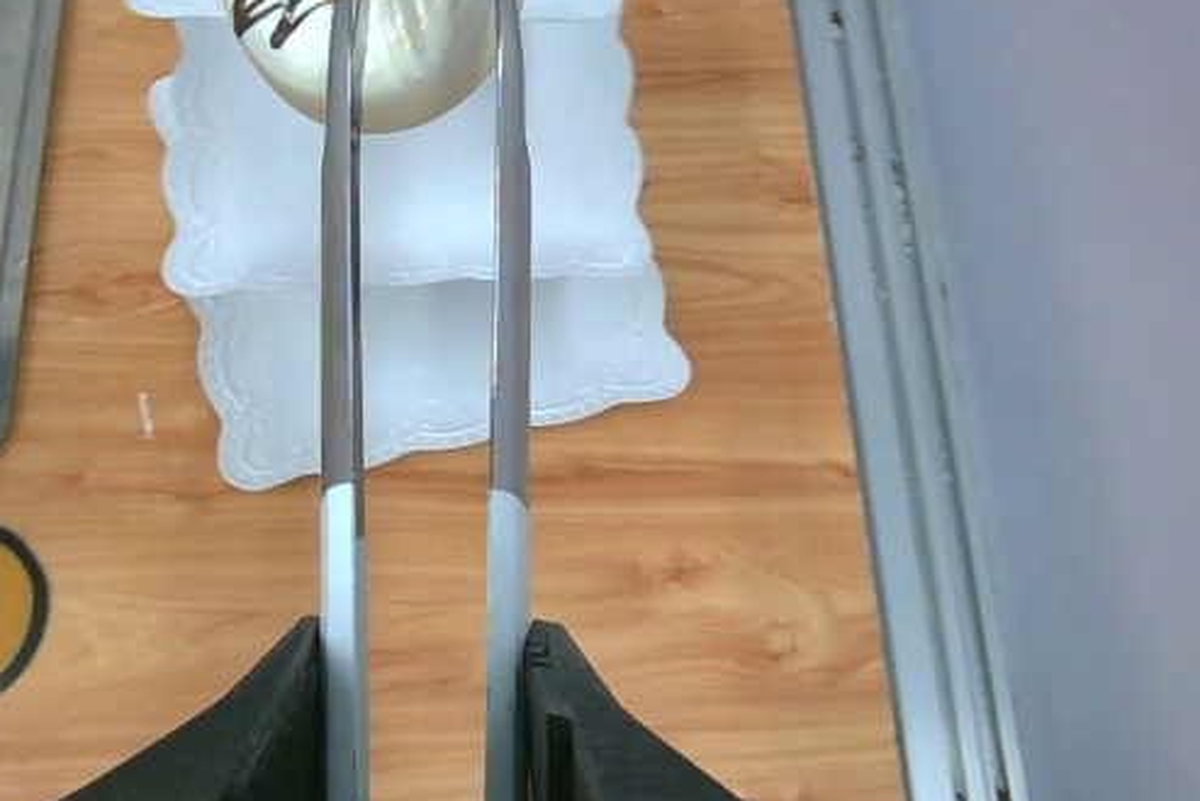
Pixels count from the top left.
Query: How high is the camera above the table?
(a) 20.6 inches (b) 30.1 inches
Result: (a)
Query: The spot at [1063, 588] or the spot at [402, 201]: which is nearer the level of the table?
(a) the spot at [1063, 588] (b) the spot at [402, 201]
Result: (a)
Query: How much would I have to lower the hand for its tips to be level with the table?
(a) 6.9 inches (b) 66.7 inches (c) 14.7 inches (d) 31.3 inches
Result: (c)
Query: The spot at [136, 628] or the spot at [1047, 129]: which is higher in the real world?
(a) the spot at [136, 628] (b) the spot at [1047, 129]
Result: (b)
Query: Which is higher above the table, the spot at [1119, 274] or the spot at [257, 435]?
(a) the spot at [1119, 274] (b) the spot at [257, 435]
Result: (a)
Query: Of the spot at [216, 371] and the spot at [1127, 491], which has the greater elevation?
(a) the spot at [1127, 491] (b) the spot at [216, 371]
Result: (a)
